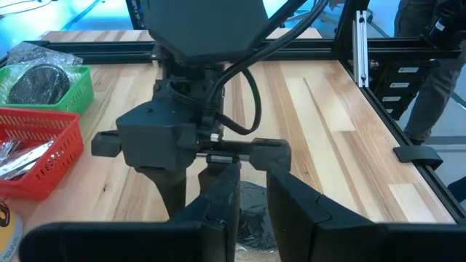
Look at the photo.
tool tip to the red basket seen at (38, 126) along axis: 22.1cm
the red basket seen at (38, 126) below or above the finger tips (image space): above
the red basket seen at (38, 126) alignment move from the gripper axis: 29.4cm to the left, 5.0cm down
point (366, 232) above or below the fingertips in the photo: below
